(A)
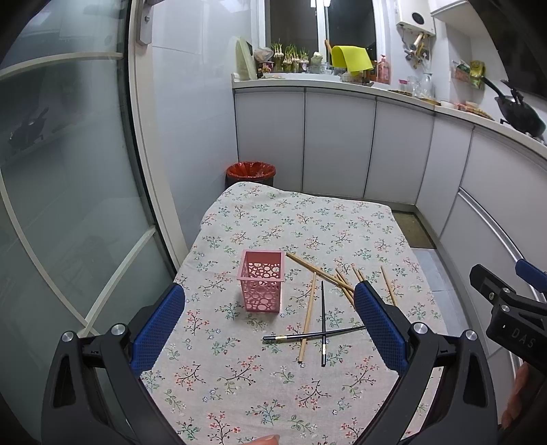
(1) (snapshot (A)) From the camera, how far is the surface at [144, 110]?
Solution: 30cm
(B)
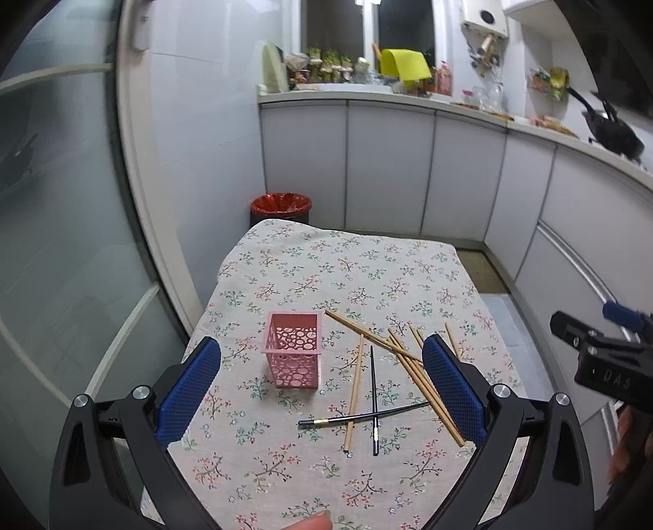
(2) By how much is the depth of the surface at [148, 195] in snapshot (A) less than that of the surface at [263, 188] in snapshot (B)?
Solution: 80cm
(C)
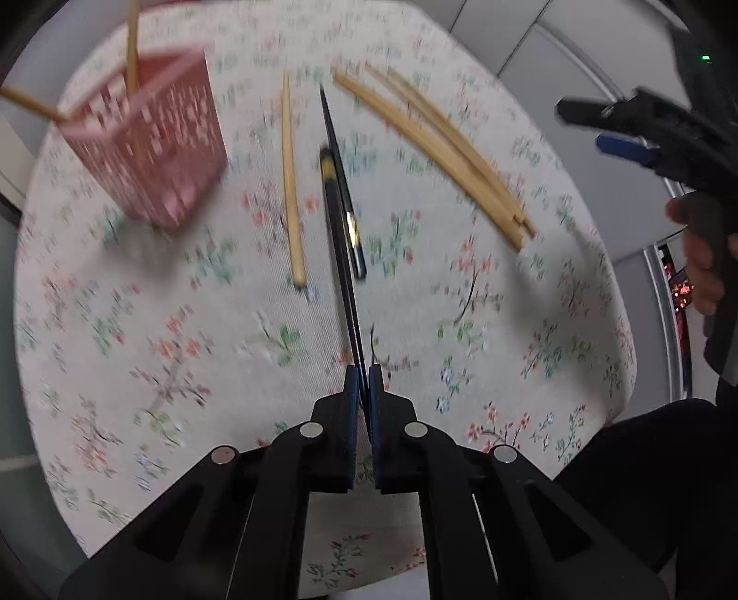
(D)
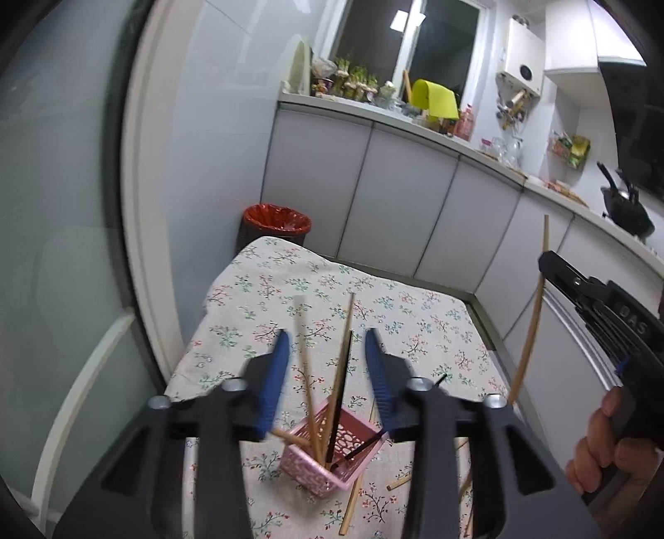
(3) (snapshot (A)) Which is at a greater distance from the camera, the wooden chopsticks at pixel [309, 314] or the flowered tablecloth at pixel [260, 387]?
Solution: The wooden chopsticks
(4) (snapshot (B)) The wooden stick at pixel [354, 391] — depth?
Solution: 35cm
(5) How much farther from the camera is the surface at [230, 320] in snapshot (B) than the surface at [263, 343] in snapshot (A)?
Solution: 14cm
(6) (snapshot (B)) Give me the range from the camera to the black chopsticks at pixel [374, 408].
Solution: 32cm
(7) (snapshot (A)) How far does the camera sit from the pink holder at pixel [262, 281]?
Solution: 33cm
